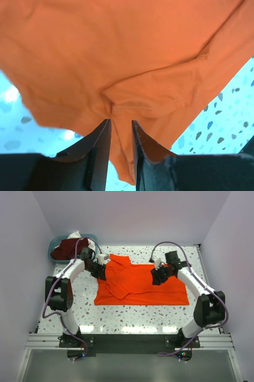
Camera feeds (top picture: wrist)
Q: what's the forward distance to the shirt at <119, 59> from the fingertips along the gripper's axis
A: Approx. 3.9 in.
